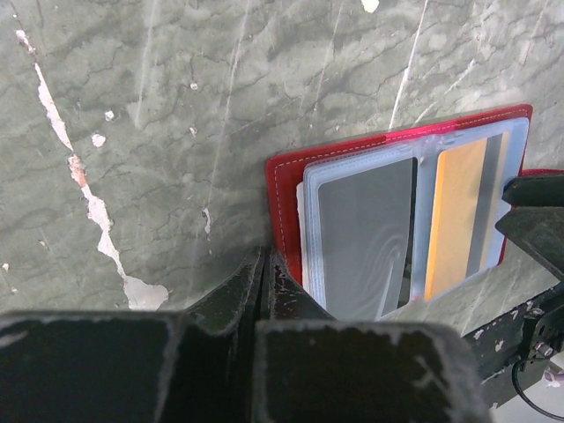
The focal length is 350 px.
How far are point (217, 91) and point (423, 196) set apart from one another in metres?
0.11

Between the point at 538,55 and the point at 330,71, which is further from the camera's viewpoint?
the point at 538,55

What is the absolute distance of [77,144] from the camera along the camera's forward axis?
0.357 ft

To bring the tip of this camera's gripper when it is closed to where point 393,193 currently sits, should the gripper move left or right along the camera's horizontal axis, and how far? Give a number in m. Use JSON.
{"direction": "right", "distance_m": 0.051}

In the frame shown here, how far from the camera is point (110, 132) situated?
112mm

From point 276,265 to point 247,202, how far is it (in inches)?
1.39

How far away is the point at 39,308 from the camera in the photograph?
126 mm

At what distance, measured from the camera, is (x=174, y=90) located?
0.377ft

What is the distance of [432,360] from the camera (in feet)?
0.10

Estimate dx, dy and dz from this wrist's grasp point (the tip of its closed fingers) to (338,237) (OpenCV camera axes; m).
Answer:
(0.025, -0.008, 0.005)

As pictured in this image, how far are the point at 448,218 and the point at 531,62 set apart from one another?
94 millimetres

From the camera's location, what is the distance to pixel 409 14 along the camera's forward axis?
14.0 cm

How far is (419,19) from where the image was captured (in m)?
0.14

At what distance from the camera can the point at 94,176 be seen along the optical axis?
114 mm

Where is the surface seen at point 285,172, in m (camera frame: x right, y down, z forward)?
(0.002, -0.016, 0.137)

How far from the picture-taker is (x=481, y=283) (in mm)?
240

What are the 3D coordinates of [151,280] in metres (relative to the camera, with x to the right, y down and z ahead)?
(-0.051, 0.026, 0.136)

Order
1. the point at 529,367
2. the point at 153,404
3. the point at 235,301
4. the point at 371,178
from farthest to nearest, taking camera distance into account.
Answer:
the point at 529,367
the point at 371,178
the point at 235,301
the point at 153,404

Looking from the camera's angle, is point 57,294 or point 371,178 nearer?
point 57,294

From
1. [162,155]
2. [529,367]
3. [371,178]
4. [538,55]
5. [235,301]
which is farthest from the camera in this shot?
[529,367]

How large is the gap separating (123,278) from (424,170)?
0.456 feet

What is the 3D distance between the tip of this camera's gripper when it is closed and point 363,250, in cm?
4.1

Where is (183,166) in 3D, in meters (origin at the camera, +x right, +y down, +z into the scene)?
(-0.035, -0.017, 0.125)

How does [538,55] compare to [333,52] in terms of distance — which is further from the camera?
[538,55]

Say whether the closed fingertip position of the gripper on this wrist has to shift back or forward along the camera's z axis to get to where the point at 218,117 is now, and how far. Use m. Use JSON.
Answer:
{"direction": "back", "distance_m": 0.025}

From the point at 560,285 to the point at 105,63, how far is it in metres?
0.37

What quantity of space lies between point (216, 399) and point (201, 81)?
0.324ft
